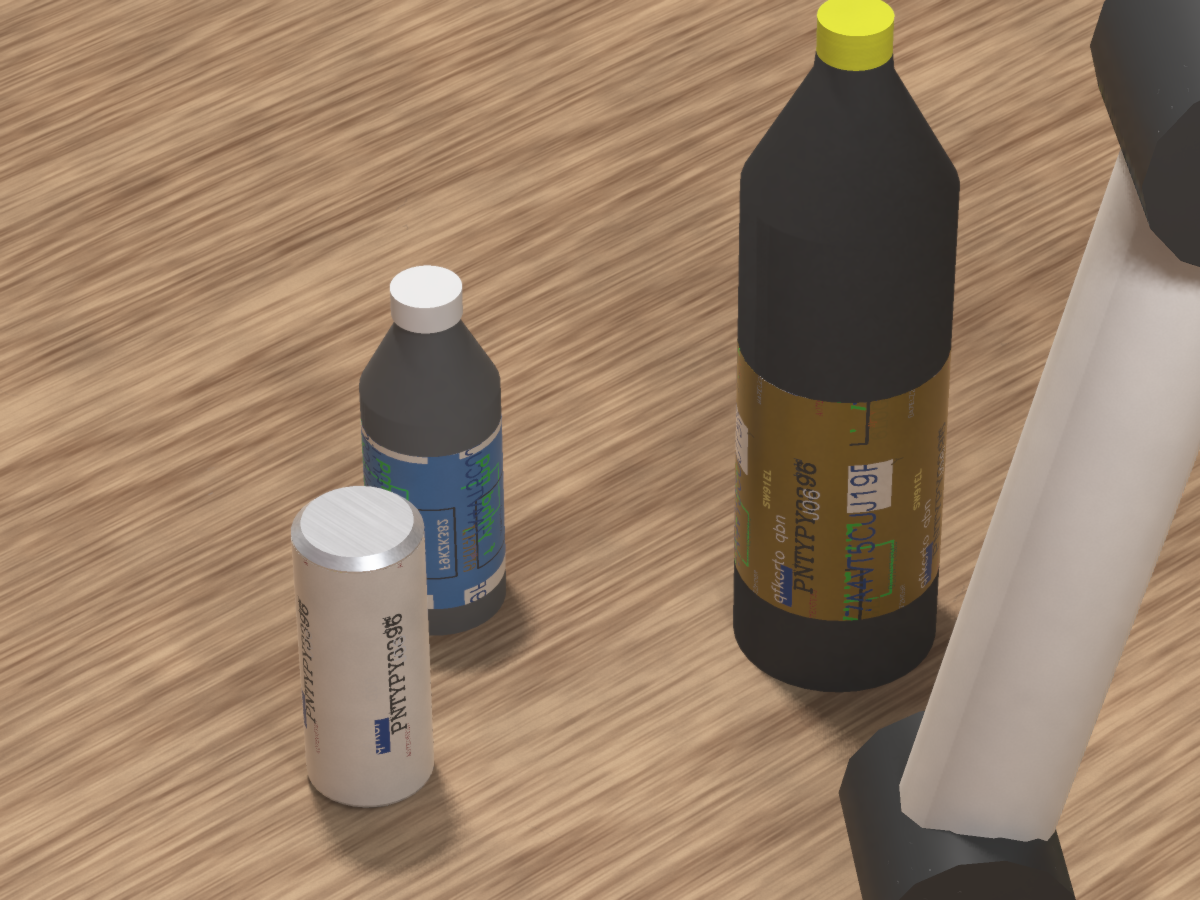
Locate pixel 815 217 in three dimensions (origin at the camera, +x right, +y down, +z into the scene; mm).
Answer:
(84, -91, 1664)

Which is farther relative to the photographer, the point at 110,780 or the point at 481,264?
the point at 481,264

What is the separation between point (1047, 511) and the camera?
4.504 ft

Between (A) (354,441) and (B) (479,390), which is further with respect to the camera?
(A) (354,441)

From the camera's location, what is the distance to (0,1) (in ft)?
7.368

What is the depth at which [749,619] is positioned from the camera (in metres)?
1.809

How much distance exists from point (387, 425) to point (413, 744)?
0.448 ft

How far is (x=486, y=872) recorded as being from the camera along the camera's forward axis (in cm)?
172.1

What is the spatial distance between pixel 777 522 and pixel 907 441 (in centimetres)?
6.8

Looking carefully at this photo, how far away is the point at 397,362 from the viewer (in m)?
1.766

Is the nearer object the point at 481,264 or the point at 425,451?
the point at 425,451

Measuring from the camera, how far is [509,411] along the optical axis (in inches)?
77.26

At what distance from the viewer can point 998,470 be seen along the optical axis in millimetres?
1925

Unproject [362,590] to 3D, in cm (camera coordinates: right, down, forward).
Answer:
(-9.4, 5.5, 167.4)

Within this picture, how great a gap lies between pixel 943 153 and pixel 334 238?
46.7 centimetres

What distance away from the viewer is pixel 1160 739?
178.1cm

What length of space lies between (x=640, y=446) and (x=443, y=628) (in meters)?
0.158
